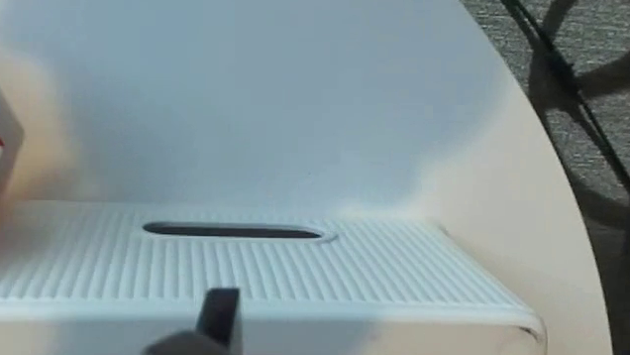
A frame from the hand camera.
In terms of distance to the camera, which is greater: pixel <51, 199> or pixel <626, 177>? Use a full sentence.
When pixel <51, 199> and pixel <626, 177> are compared by camera distance, the farther is pixel <626, 177>.
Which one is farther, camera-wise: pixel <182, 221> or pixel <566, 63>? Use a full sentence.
Seen from the camera, of pixel <182, 221> and pixel <566, 63> the further one is pixel <566, 63>.
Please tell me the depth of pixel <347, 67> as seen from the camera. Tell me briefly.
Judging by eye, pixel <347, 67> is 43.7cm from the camera.
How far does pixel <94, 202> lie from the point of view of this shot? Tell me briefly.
From the viewpoint of this photo, pixel <94, 202> is 42.6cm away.
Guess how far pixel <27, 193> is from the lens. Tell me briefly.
In camera coordinates, pixel <27, 193> has a depth of 41.9cm.
